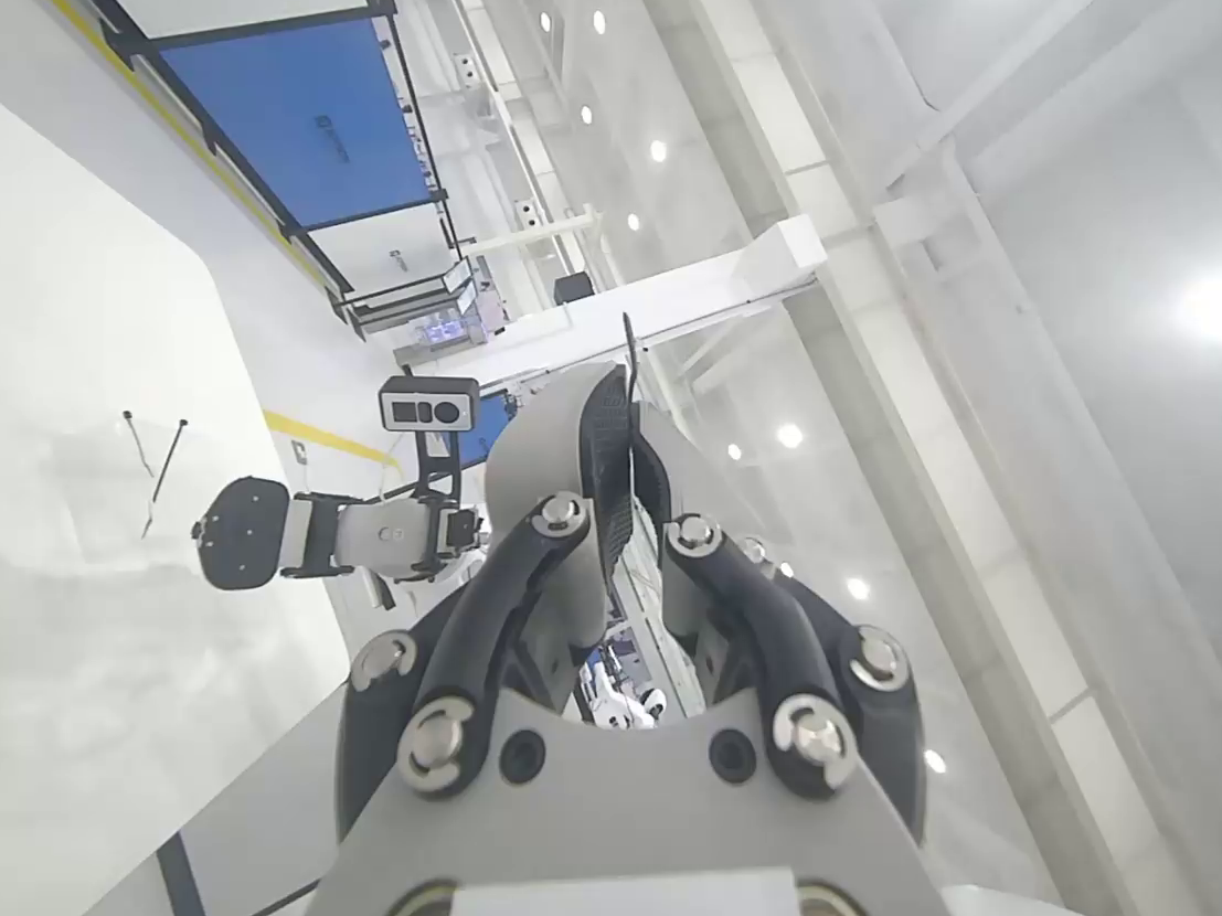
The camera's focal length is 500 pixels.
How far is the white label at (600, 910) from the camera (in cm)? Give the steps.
Physical size ≈ 3.2 cm
Edges: (453, 910), (798, 910)
Size in the image = 798 - 453 = 345 px
Depth = focal length · physical size / size in the image = 500 · 3.2 / 345 = 4.6 cm
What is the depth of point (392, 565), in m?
0.325
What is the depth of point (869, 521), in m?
3.460
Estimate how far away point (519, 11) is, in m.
4.980
